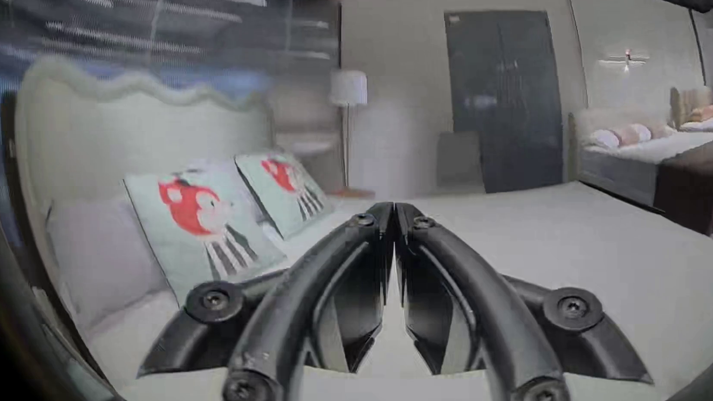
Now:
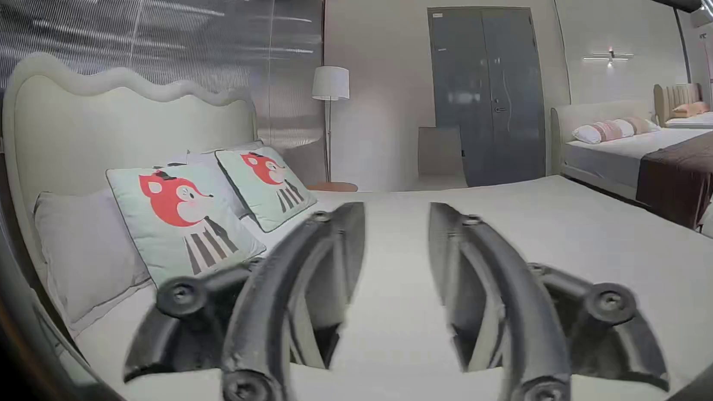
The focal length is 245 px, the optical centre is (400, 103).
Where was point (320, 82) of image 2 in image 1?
[337, 87]
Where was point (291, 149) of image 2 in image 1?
[309, 154]
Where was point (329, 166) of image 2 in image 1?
[347, 172]
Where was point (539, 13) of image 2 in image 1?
[555, 16]
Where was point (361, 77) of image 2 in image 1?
[379, 82]
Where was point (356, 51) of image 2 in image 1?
[373, 55]
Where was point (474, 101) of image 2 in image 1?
[491, 106]
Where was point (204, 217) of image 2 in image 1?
[224, 225]
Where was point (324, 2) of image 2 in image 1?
[340, 6]
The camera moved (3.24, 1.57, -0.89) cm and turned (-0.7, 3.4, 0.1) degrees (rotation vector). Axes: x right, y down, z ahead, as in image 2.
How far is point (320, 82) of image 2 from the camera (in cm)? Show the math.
Match in image 1: (337, 87)
Lens distortion: small
Corrected for the turn = (337, 87) rotated by (0.7, -3.4, -0.1) degrees = (321, 84)
Shift in y = 84 - 82 = 2 px, too small to triangulate
Depth by eye ≈ 223.1 cm
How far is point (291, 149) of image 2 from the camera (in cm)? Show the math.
Match in image 1: (309, 154)
Lens distortion: too large to triangulate
Depth by eye ≈ 208.6 cm
